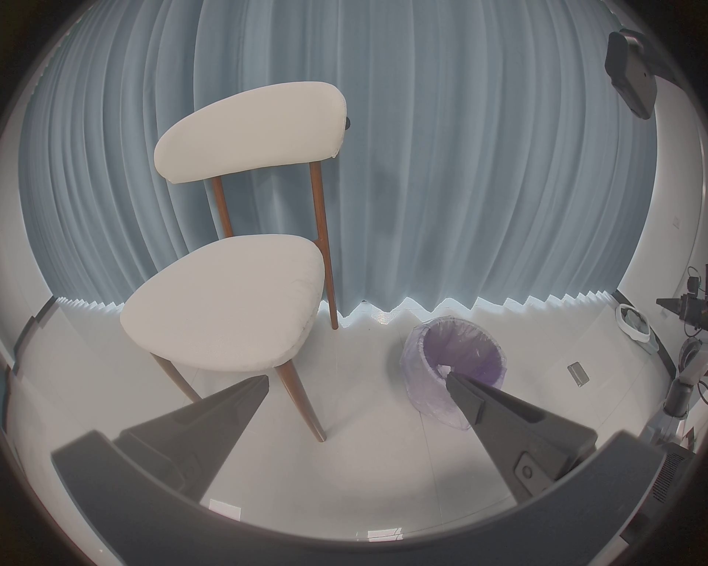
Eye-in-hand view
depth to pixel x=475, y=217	67.4 cm
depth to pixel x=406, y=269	77.9 cm
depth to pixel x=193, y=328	22.9 cm
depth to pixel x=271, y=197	55.9 cm
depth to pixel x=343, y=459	42.2 cm
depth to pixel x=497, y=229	62.4 cm
